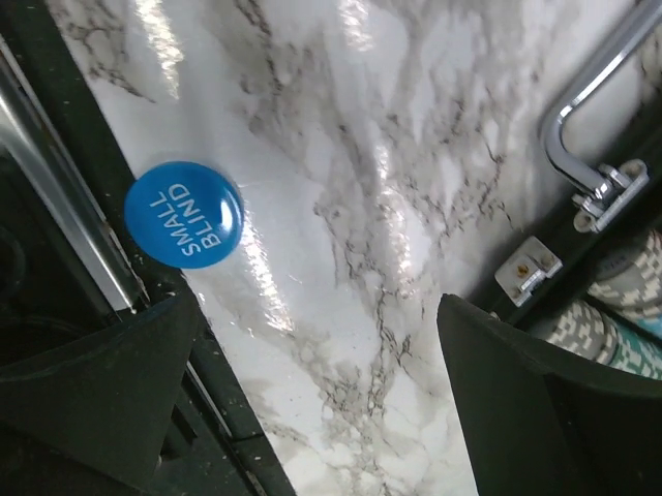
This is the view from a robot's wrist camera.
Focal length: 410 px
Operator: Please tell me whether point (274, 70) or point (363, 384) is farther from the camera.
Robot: point (363, 384)
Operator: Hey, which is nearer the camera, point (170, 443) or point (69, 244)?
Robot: point (69, 244)
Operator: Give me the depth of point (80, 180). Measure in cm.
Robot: 18.3
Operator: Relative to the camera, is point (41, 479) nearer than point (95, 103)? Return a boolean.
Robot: true
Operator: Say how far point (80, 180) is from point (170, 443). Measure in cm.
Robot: 16.9
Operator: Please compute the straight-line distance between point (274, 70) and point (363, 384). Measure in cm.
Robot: 18.4
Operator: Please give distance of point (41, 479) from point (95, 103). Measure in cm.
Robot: 14.7
